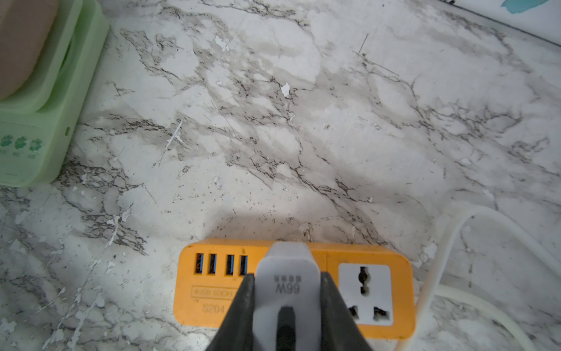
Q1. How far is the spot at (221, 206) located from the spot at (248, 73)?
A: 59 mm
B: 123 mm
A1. B

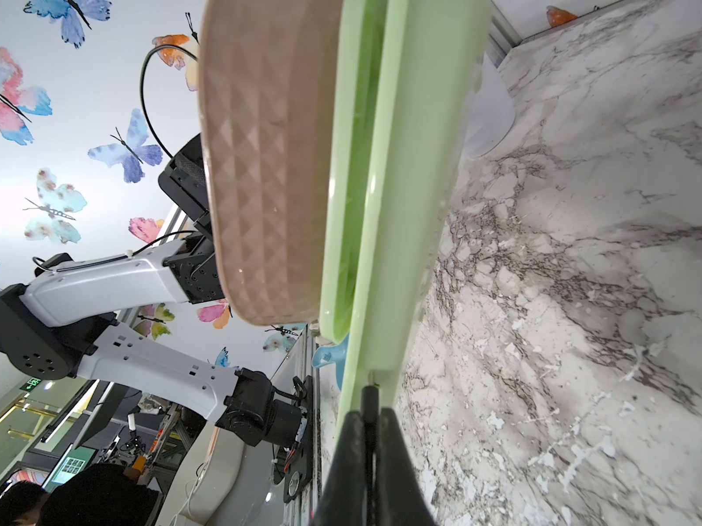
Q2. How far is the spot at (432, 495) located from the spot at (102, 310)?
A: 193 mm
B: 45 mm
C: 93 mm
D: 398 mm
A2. D

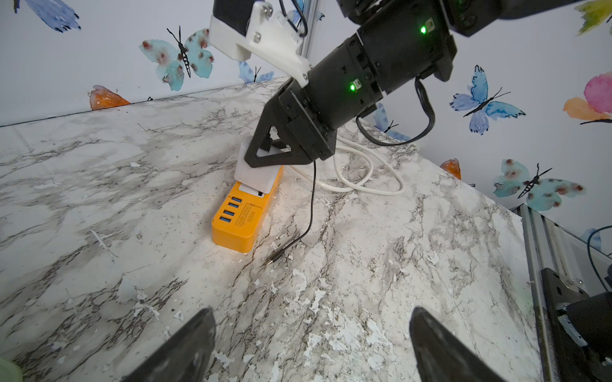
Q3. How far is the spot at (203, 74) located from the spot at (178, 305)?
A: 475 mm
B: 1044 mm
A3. A

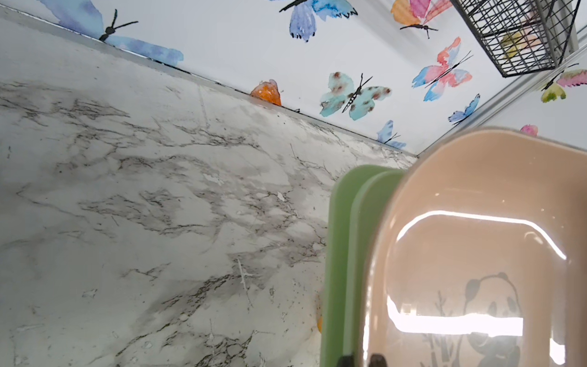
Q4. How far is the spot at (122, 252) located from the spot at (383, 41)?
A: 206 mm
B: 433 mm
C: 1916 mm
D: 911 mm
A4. B

